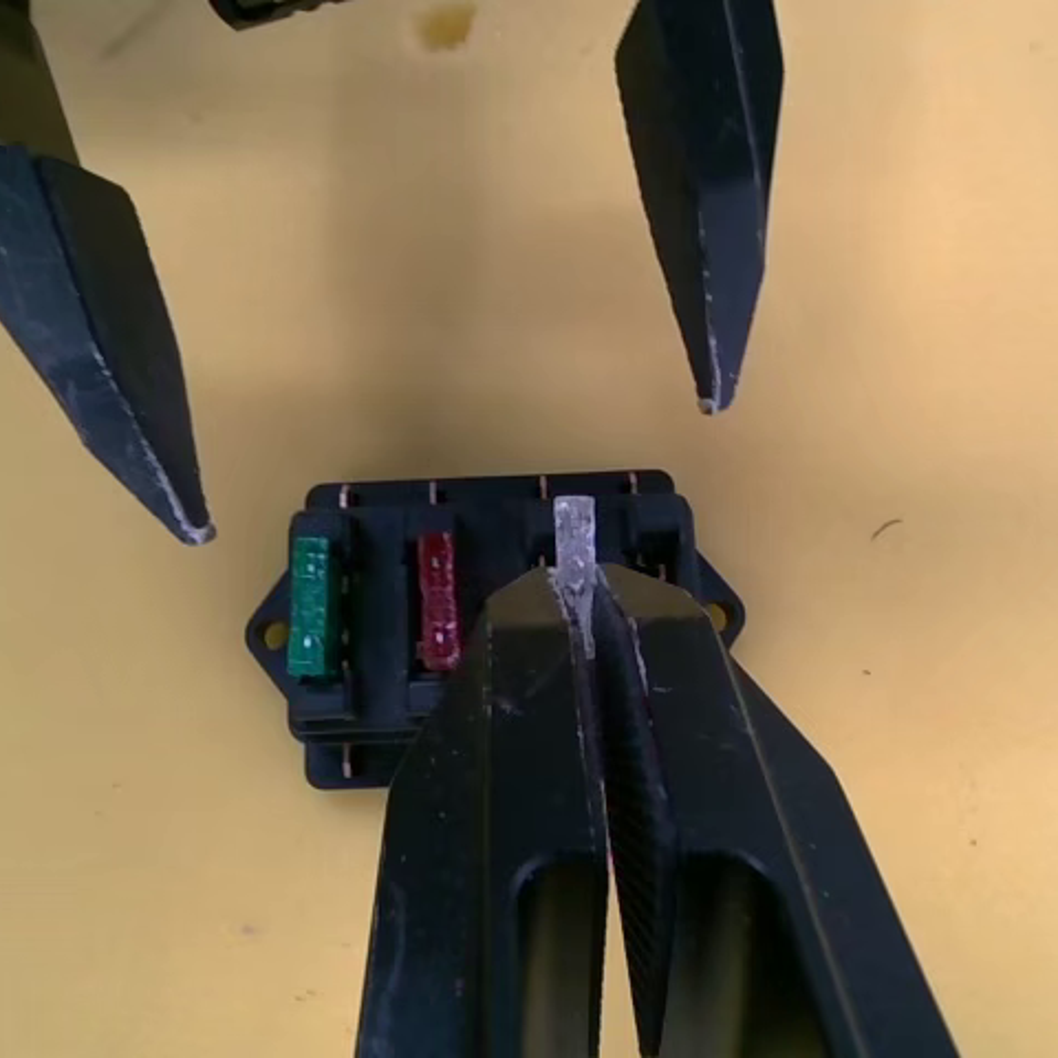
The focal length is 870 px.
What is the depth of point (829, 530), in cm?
15.7
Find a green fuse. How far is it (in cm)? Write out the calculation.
Pixel: (311, 660)
Edge pixels: (312, 678), (318, 539)
Size in the image = sqrt((318 - 312)^2 + (678 - 539)^2) = 139 px
True size: about 2.1 cm
Depth = focal length * true size / size in the image = 870 * 2.1 / 139 = 13.1 cm
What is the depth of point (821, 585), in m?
0.155
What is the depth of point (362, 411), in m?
0.160
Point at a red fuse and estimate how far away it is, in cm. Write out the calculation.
Pixel: (444, 600)
Edge pixels: (437, 534), (440, 670)
Size in the image = sqrt((440 - 437)^2 + (670 - 534)^2) = 136 px
True size: about 2.2 cm
Depth = focal length * true size / size in the image = 870 * 2.2 / 136 = 14.1 cm
